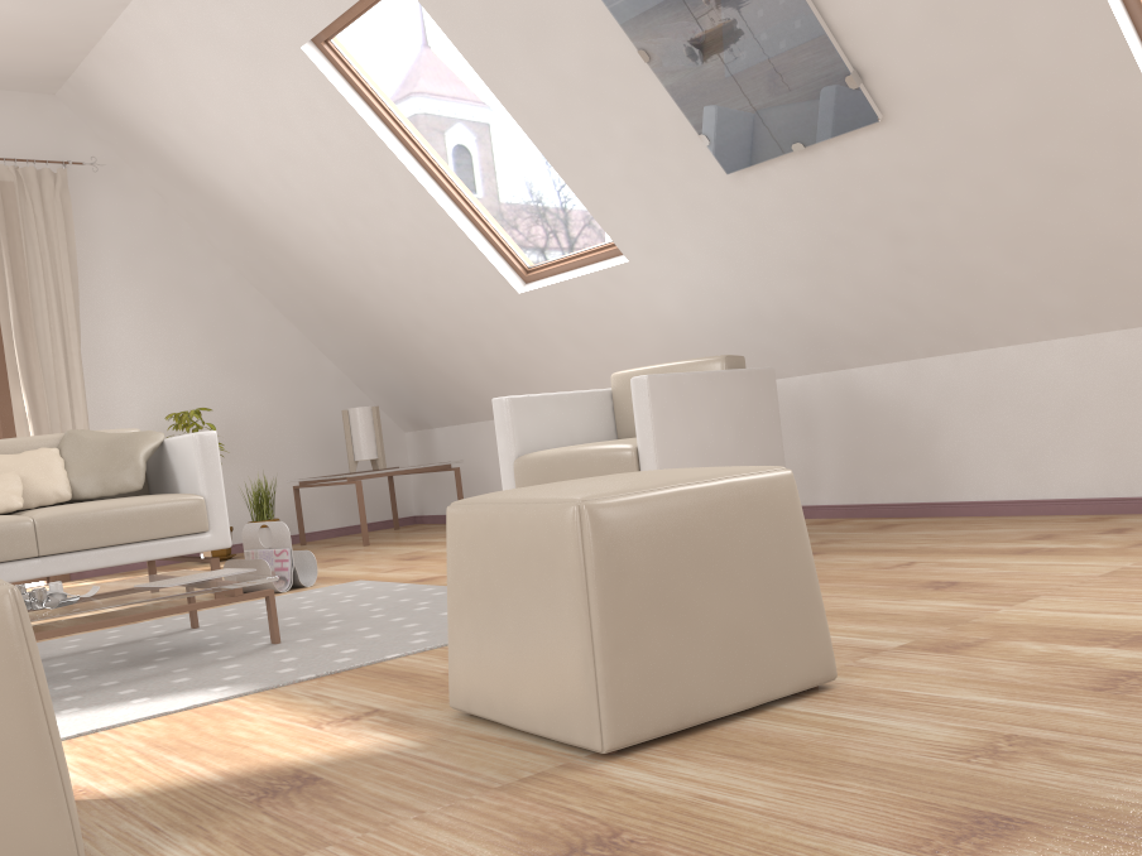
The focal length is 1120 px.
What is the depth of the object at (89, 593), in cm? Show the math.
Edge pixels: (47, 589), (97, 592)
True span ≈ 13.3 cm
Apparent span = √((97 - 47)² + (592 - 589)²) = 50 px
Distance from the camera = focal length × true span / apparent span = 1120 × 13.3 / 50 = 297.9 cm
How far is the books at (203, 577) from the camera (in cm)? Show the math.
Edge pixels: (135, 584), (257, 572)
True span ≈ 34.8 cm
Apparent span = √((257 - 135)² + (584 - 572)²) = 123 px
Distance from the camera = focal length × true span / apparent span = 1120 × 34.8 / 123 = 316.9 cm
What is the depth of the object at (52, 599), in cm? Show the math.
Edge pixels: (25, 602), (82, 596)
True span ≈ 14.7 cm
Apparent span = √((82 - 25)² + (602 - 596)²) = 57 px
Distance from the camera = focal length × true span / apparent span = 1120 × 14.7 / 57 = 288.8 cm
